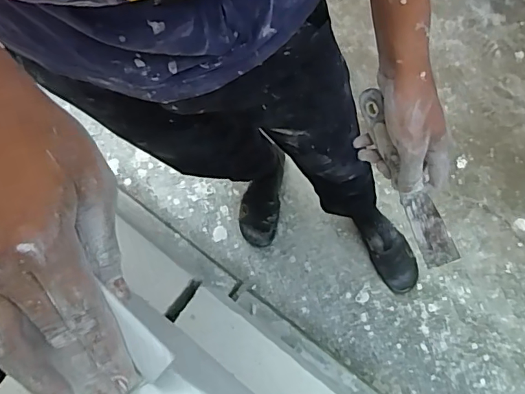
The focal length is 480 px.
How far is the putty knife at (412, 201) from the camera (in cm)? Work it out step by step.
Edge pixels: (361, 92), (445, 264)
Physical size parallel to the image plane ≈ 19.8 cm
Apparent size = √((445 - 361)² + (264 - 92)²) = 191 px
Depth = focal length · physical size / apparent size = 480 · 19.8 / 191 = 49.8 cm
